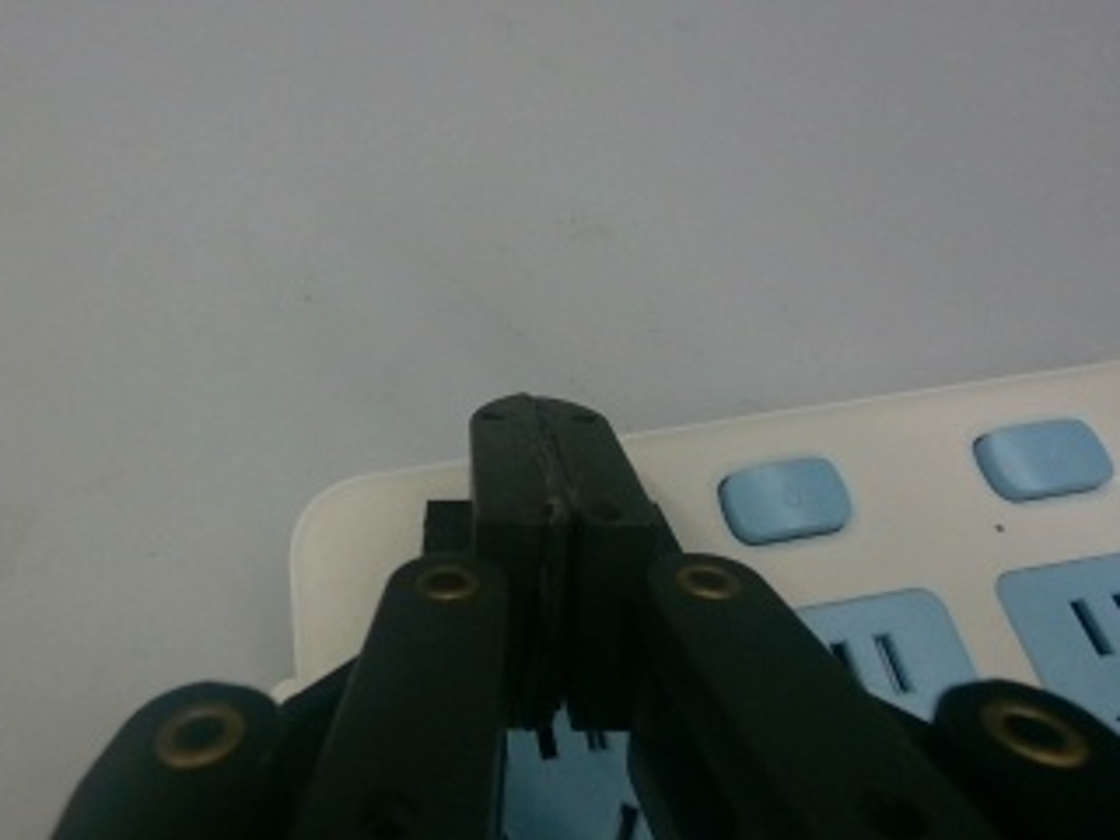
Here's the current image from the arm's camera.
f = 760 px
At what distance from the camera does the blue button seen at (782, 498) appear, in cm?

Roughly 11.2 cm.

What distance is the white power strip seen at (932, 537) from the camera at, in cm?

Maybe 11.1 cm.

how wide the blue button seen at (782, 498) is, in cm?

The blue button seen at (782, 498): about 1.1 cm.

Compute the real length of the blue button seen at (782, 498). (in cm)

Looks like 1.8 cm.

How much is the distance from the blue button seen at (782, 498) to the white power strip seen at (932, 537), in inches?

Somewhere around 0.9 in.

